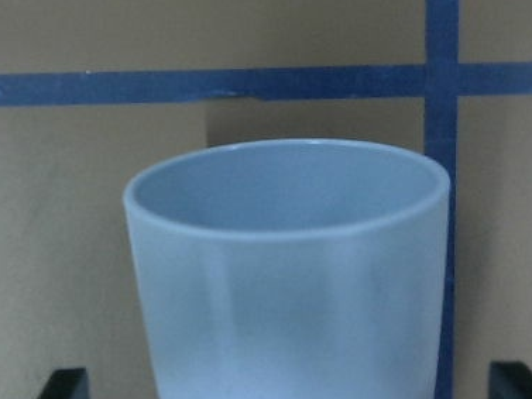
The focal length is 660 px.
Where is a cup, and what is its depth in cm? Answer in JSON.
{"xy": [291, 255], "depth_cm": 13.1}
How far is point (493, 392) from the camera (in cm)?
14.3
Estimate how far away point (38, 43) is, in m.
0.199
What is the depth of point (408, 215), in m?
0.141
